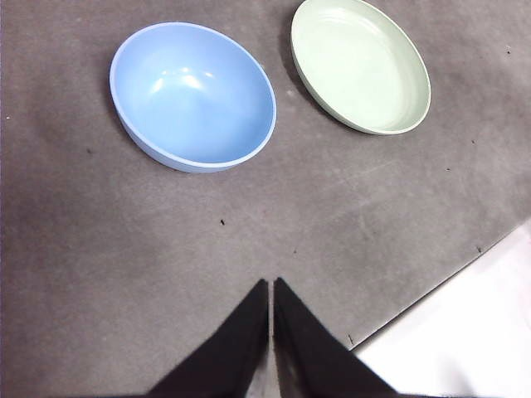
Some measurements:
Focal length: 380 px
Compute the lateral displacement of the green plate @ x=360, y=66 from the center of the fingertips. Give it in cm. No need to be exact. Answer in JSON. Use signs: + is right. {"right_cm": 11}
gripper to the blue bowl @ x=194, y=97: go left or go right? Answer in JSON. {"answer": "left"}
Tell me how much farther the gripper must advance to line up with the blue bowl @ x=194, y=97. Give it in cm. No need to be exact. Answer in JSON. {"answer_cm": 27}
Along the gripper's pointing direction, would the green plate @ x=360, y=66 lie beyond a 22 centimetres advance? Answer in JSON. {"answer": true}
